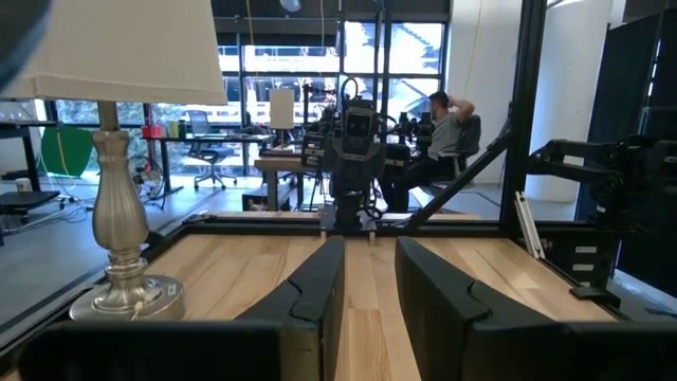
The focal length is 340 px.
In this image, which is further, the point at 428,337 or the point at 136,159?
the point at 136,159

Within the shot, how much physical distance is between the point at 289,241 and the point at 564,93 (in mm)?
3042

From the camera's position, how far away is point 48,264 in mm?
2622

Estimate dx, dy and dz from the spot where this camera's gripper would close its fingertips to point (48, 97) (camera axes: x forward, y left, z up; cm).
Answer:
(15.2, 23.6, 9.3)

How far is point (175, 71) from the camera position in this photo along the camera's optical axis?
324 millimetres

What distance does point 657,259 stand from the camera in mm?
2093

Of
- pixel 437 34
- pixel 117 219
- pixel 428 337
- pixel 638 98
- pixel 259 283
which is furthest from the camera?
pixel 437 34

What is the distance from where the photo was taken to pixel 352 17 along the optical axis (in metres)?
3.35

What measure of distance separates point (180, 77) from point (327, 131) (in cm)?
37.5

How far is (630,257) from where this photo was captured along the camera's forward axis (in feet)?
7.44

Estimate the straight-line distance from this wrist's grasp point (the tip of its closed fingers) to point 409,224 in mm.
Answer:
676

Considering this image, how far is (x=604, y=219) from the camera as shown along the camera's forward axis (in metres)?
0.77

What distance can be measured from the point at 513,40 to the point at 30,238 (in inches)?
197.44

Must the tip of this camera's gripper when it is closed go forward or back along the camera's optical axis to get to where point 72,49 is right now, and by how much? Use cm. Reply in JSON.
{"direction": "forward", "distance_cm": 15.6}

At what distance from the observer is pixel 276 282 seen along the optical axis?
21.89 inches

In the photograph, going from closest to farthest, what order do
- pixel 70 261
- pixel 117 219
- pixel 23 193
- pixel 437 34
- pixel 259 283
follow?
pixel 117 219 → pixel 259 283 → pixel 70 261 → pixel 437 34 → pixel 23 193

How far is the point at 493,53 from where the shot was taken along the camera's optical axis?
3437mm

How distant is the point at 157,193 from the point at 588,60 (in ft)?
15.01

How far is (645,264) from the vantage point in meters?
2.17

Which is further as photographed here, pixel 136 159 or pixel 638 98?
pixel 136 159

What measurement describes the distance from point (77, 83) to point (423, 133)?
1.94m

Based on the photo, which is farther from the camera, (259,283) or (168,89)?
(259,283)

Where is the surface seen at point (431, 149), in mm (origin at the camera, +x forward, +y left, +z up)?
(2050, -540, 266)

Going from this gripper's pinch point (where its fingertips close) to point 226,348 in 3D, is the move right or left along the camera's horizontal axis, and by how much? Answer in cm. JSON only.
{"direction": "left", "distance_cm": 2.2}

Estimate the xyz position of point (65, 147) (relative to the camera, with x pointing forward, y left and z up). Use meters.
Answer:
(3.810, 3.099, 0.524)

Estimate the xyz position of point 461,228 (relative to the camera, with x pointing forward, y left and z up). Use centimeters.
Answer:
(77.6, -27.4, -7.7)

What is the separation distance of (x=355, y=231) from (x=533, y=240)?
14.16 inches
